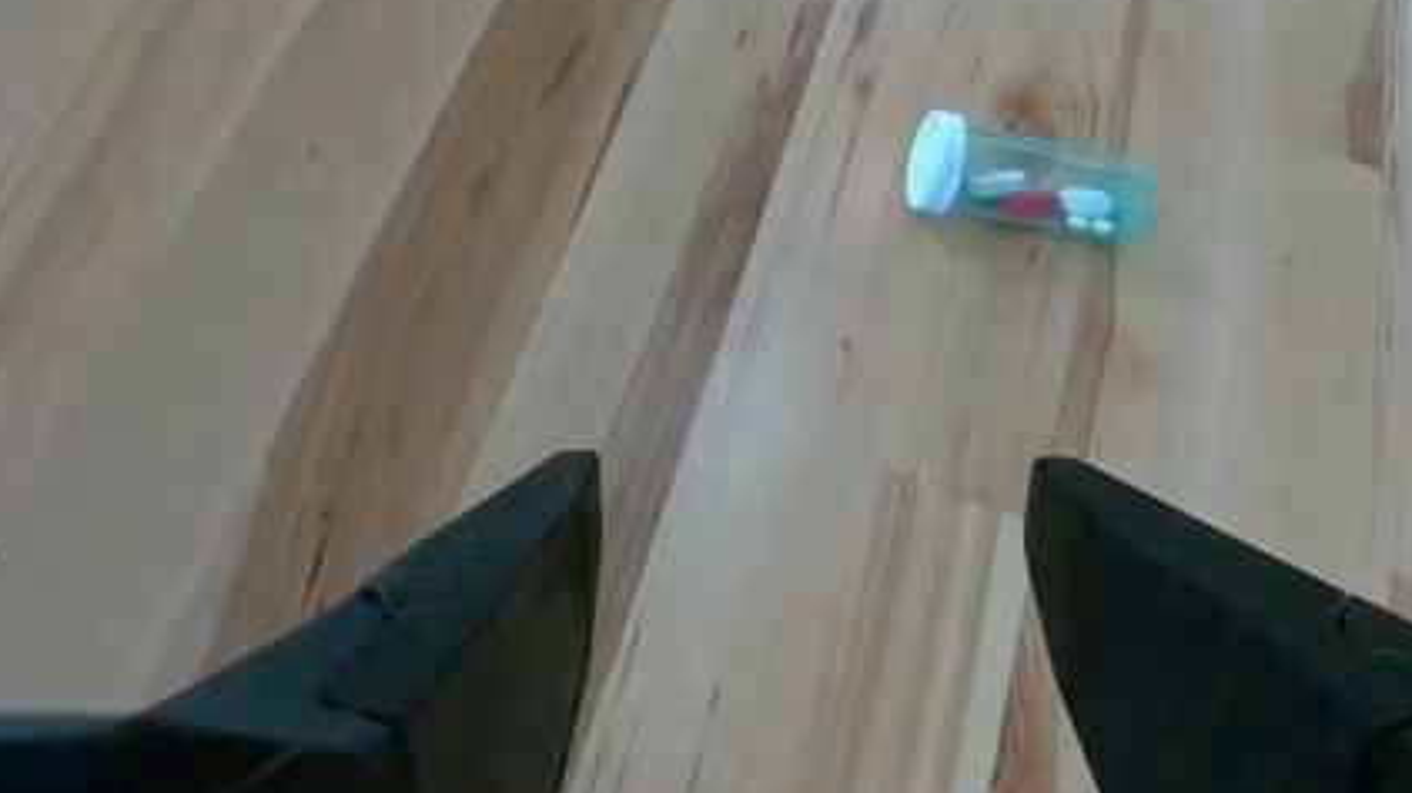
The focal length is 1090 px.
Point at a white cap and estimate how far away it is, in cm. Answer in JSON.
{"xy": [941, 138], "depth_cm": 28.1}
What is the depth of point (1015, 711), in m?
0.245
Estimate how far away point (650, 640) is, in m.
0.238
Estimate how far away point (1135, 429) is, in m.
0.279
